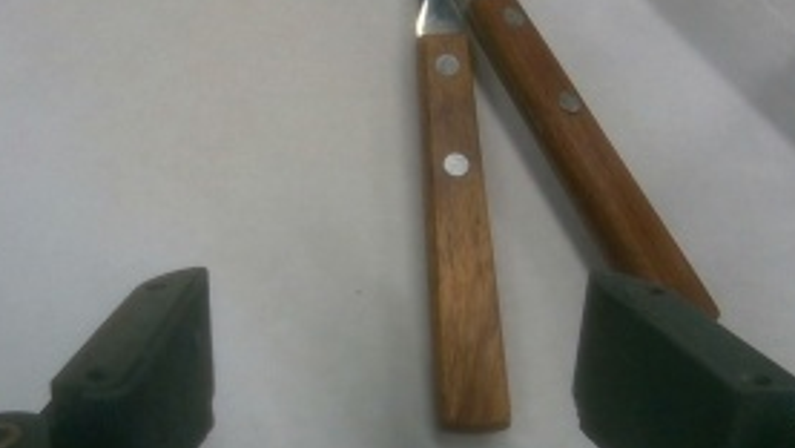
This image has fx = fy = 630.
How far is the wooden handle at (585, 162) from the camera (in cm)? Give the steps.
Real size ≈ 1.4 cm
Opposite edges: (560, 179), (610, 146)
Size in the image = √((610 − 560)² + (179 − 146)²) = 60 px
Distance from the camera = focal length × real size ÷ size in the image = 630 × 1.4 ÷ 60 = 14.7 cm
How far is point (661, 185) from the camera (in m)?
0.159
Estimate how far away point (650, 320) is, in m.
0.079
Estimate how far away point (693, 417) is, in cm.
7.1
